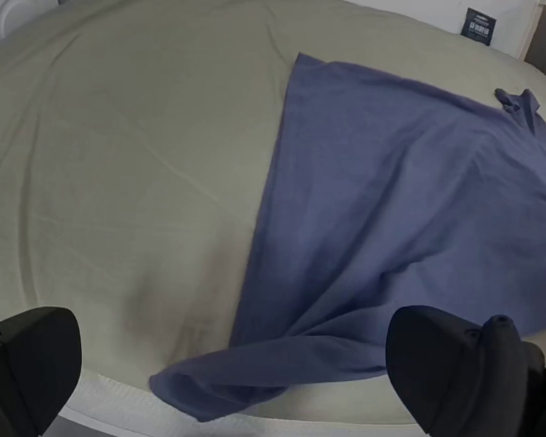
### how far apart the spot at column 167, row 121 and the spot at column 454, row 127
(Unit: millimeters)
Around 395 mm.

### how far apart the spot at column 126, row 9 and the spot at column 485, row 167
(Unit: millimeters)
Around 893 mm.

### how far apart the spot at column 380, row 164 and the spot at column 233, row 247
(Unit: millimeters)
Around 187 mm.

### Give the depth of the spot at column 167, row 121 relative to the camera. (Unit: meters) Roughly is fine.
Around 0.30 m.

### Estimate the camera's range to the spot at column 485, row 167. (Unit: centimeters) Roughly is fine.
Around 32 cm.

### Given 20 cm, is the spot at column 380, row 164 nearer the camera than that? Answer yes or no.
No.

